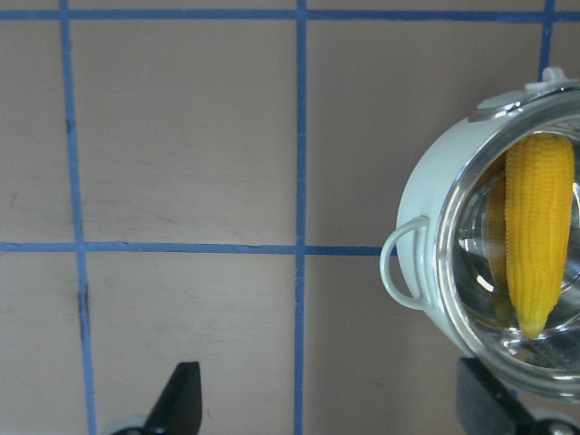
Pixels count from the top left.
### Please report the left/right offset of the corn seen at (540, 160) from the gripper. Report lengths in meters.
Right 0.189 m.

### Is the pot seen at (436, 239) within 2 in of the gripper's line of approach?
No.

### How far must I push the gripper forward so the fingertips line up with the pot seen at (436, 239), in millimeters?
152 mm.

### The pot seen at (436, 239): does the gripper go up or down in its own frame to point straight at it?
Up.

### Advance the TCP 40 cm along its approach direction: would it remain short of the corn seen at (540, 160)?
No.

